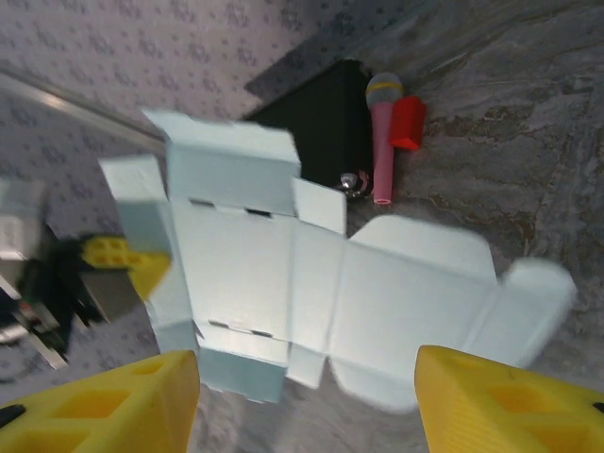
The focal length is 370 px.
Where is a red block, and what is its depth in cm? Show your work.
Location: (406, 129)
Endpoints: (404, 148), (411, 96)
Apparent span = √((411 − 404)² + (148 − 96)²) = 52 px
Actual span ≈ 6.6 cm
Depth = focal length × actual span / apparent span = 370 × 6.6 / 52 = 47.0 cm
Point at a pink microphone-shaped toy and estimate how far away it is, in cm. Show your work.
Location: (384, 89)
Endpoints: (384, 73), (384, 204)
Apparent span = 204 − 73 = 131 px
Actual span ≈ 17.6 cm
Depth = focal length × actual span / apparent span = 370 × 17.6 / 131 = 49.7 cm
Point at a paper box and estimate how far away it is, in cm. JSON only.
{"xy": [269, 293], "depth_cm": 31.3}
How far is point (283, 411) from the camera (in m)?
0.521
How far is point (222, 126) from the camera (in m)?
0.238
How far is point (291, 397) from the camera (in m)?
0.518
